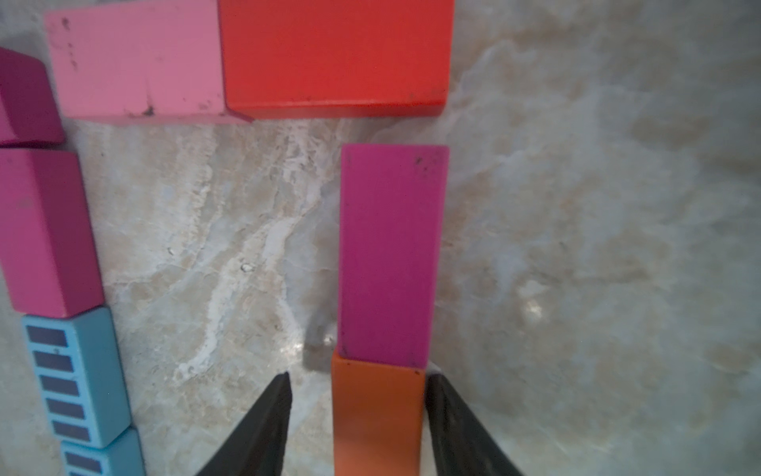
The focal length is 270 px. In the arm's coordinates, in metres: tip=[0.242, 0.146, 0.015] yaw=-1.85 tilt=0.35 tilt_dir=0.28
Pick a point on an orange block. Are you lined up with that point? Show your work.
Orange block: pixel (377, 415)
Where the gripper would land: (365, 390)
Error right in the picture ~ 0.005 m
Error up in the picture ~ -0.003 m
Picture right, in the arm's axes = (cos(yaw), sin(yaw)) = (cos(-1.85), sin(-1.85)) = (-0.276, -0.961)
Picture up, in the arm's axes = (-sin(yaw), cos(yaw)) = (0.961, -0.276)
Move = error right * picture right + error up * picture up = 0.005 * (-0.276, -0.961) + (-0.003) * (0.961, -0.276) = (-0.004, -0.004) m
Goal = tip + move = (0.242, 0.146) + (-0.004, -0.004) = (0.238, 0.142) m
Length of the move = sqrt((-0.004)**2 + (-0.004)**2) = 0.006 m
Lined up (within 0.02 m)? 0.006 < 0.02, so yes
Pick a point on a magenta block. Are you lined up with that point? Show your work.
Magenta block: pixel (391, 255)
Where the gripper would land: (365, 390)
Error right in the picture ~ 0.008 m
Error up in the picture ~ 0.048 m
Picture right, in the arm's axes = (cos(yaw), sin(yaw)) = (cos(-1.85), sin(-1.85)) = (-0.276, -0.961)
Picture up, in the arm's axes = (-sin(yaw), cos(yaw)) = (0.961, -0.276)
Move = error right * picture right + error up * picture up = 0.008 * (-0.276, -0.961) + 0.048 * (0.961, -0.276) = (0.044, -0.021) m
Goal = tip + move = (0.242, 0.146) + (0.044, -0.021) = (0.286, 0.125) m
Length of the move = sqrt(0.044**2 + (-0.021)**2) = 0.049 m
Lined up (within 0.02 m)? 0.049 >= 0.02, so no
